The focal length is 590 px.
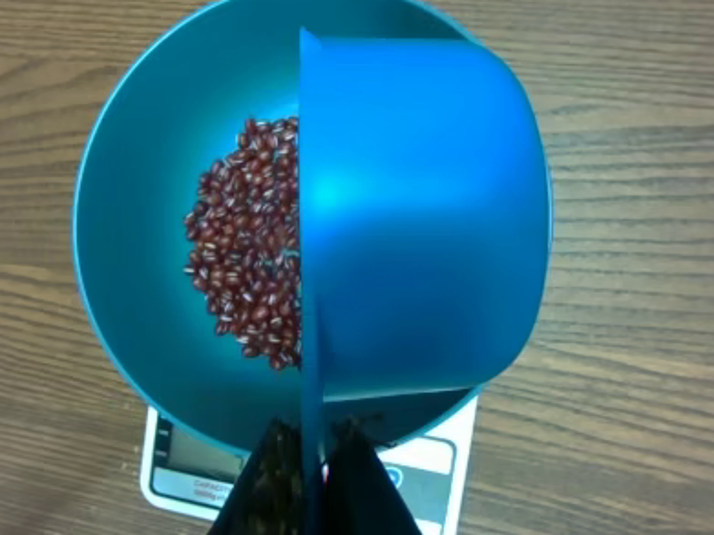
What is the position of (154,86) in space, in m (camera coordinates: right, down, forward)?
(-0.078, -0.069, 0.220)

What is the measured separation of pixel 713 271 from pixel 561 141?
92mm

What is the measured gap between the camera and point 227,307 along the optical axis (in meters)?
0.249

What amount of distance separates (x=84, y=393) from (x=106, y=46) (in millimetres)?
192

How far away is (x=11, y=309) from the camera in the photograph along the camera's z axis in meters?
0.318

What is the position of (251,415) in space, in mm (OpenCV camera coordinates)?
(-39, 54, 219)

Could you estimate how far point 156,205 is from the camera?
0.247 meters

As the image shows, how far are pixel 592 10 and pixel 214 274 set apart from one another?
0.227 metres

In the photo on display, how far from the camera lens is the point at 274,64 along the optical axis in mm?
246

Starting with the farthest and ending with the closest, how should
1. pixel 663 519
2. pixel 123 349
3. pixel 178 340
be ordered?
pixel 663 519
pixel 178 340
pixel 123 349

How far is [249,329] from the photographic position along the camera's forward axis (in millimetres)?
246

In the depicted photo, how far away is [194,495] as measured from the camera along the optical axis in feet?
0.937

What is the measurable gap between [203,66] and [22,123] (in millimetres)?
160

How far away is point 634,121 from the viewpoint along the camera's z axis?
291 mm

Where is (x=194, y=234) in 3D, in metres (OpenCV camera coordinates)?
(-0.072, -0.015, 0.259)

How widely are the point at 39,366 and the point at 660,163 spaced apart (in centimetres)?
33.5

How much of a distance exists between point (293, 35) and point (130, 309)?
125 millimetres

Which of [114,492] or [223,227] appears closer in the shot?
[223,227]

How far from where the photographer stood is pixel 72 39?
1.064 ft

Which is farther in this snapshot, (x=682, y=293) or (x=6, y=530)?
(x=6, y=530)

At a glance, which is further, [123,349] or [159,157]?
[159,157]

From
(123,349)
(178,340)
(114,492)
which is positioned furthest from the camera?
(114,492)

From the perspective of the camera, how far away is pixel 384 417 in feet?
0.664
